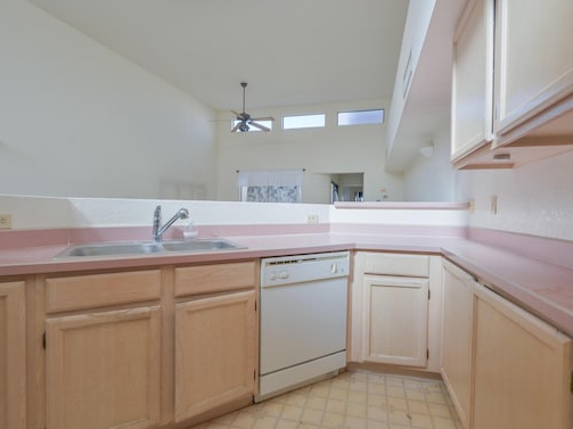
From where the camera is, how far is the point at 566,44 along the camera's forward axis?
23.6 inches

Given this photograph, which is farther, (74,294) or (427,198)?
(427,198)

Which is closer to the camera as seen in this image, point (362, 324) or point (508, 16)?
point (508, 16)

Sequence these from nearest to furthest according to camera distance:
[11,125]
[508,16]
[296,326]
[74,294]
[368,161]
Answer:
[508,16]
[74,294]
[296,326]
[11,125]
[368,161]

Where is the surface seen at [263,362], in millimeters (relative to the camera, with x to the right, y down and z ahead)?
(-116, 791, 1480)

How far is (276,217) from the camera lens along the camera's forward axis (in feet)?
7.05

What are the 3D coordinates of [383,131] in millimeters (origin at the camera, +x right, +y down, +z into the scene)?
(2027, -1722, 5616)

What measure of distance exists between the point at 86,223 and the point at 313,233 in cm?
148

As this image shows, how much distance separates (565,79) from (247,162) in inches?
249

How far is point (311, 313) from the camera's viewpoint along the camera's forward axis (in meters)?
1.61

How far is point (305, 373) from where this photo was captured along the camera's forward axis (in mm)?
1603

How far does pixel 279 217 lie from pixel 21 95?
11.0 feet

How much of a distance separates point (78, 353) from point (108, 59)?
180 inches

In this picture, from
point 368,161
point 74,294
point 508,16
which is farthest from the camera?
point 368,161

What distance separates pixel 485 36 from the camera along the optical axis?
98 cm

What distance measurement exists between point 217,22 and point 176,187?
10.3 ft

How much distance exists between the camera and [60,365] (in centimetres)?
110

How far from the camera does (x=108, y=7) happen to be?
3358 millimetres

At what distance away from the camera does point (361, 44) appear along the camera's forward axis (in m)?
3.71

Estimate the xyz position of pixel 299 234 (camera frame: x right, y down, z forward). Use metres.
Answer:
(0.11, 0.16, 2.16)

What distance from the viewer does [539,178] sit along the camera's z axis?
118 cm

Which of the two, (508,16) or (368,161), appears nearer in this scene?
(508,16)

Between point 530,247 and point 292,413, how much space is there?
4.74ft
